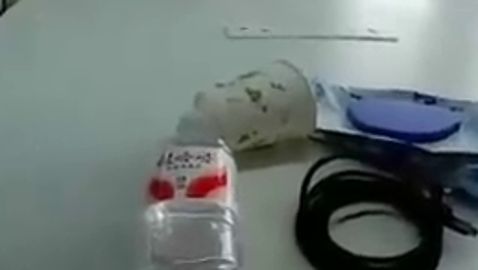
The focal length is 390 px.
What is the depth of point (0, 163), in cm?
27.1
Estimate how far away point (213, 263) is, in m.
0.18
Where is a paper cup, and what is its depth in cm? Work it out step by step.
Position in the image: (264, 108)
Endpoints: (244, 74), (270, 143)
Span in pixels = sqrt((270 - 244)**2 + (143 - 74)**2) = 74 px
Physical span ~ 5.8 cm
Depth = focal length * physical span / span in pixels = 390 * 5.8 / 74 = 30.6 cm
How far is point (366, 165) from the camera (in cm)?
32.2
